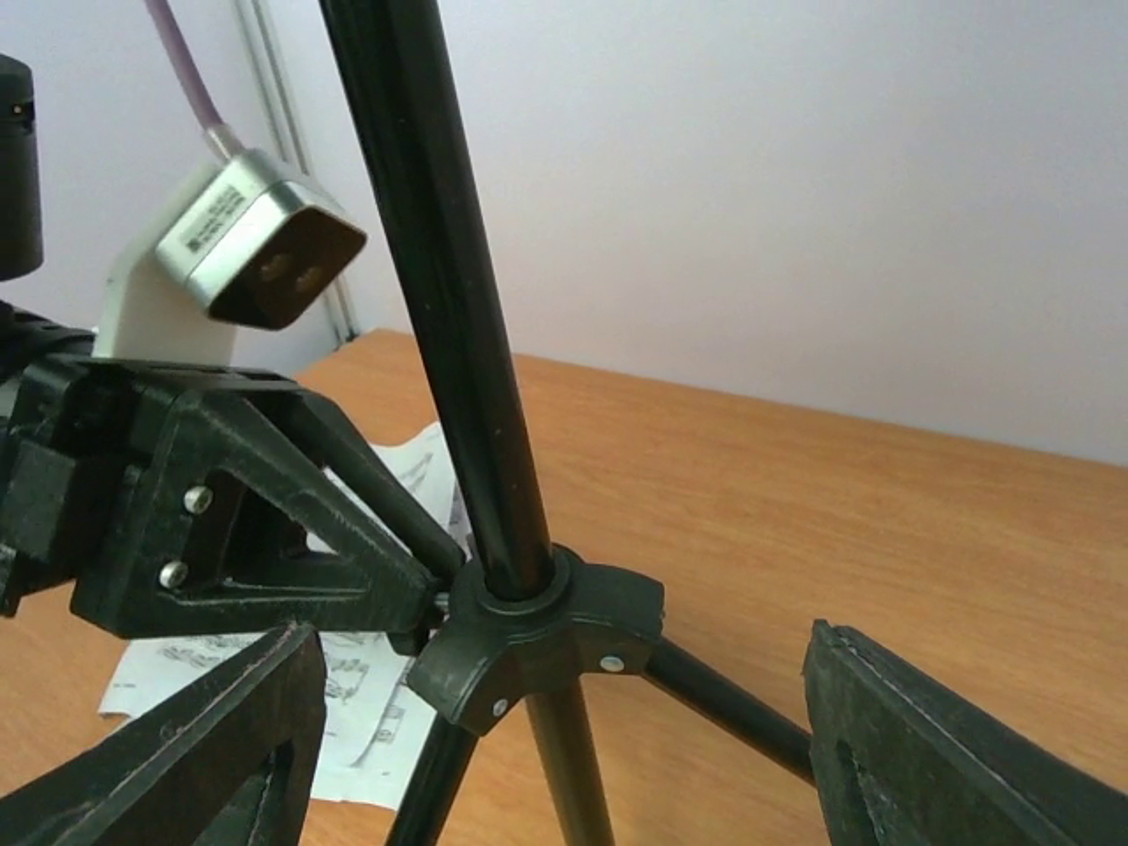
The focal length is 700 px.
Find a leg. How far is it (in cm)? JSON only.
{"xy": [675, 670], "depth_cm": 17.6}
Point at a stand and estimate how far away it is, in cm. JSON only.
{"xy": [541, 617], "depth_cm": 16.8}
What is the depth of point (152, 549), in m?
0.17
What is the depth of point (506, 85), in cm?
67.8
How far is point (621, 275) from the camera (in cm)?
71.8
